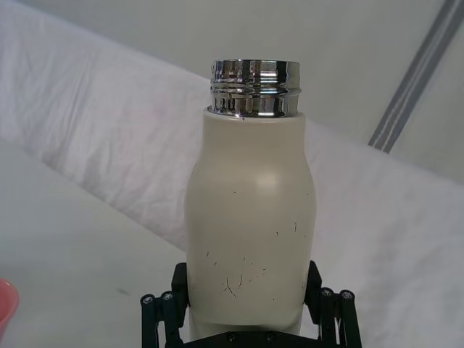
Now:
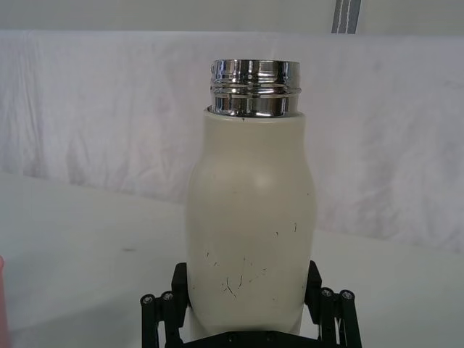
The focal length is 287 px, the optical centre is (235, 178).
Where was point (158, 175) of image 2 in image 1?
[170, 209]
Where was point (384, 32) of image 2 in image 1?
[420, 151]
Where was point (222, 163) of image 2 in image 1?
moved
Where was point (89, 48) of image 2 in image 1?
[151, 74]
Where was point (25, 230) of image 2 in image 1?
[31, 231]
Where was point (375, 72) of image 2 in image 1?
[405, 197]
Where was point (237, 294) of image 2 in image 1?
moved
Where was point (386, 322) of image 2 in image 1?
out of view
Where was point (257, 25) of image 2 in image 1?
[307, 102]
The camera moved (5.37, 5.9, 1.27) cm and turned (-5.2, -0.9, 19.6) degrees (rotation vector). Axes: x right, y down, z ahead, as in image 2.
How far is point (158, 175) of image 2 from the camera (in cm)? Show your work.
In image 1: (170, 209)
Lens distortion: small
With the camera's turn undone = (170, 209) rotated by (5.2, 0.9, -19.6) degrees = (185, 202)
Parallax in x = 185 - 158 = 27 px
Pixels from centre = 185 - 235 = -50 px
Depth = (focal length * move right - pixels from centre * move ahead) / parallax = (287 * 5.37 - (-50) * 1.27) / 27 = (1541.19 - (-63.5)) / 27 = 1604.69 / 27 = 59.4 cm
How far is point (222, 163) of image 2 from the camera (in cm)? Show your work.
In image 1: it moved, so can't triangulate
Depth by eye: about 12.4 cm
